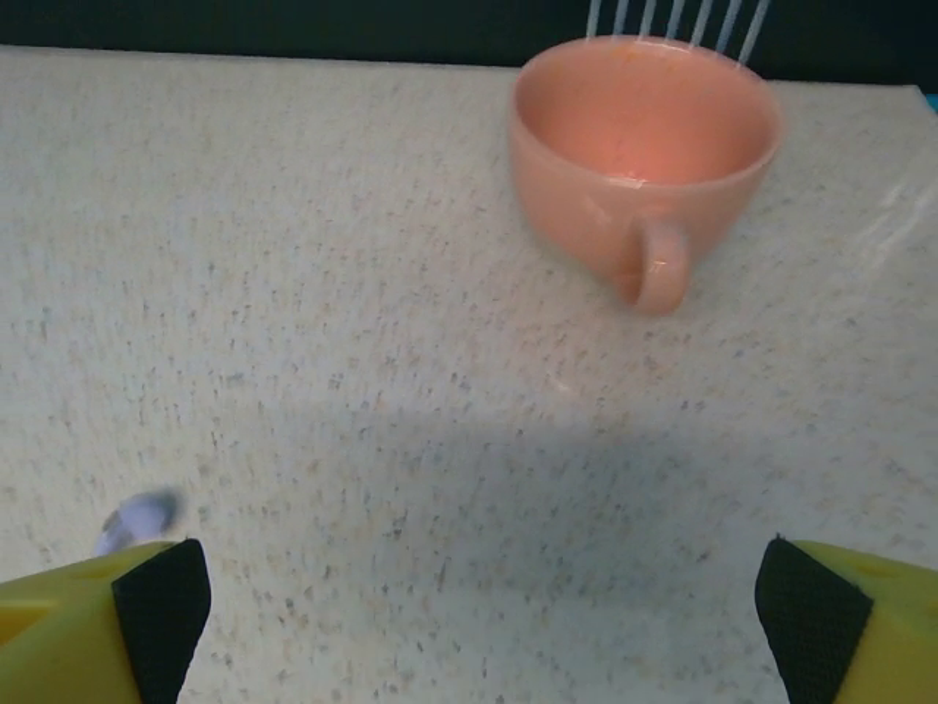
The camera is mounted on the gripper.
Q: Where along the depth axis is the pink cup @ x=647, y=140, counting from the camera? No need to be exact. Write numbers in words.
A: twenty-nine centimetres
Q: Planning a pinch grasp: is the pink cup @ x=647, y=140 narrower than the 5 centimetres finger gap?
A: no
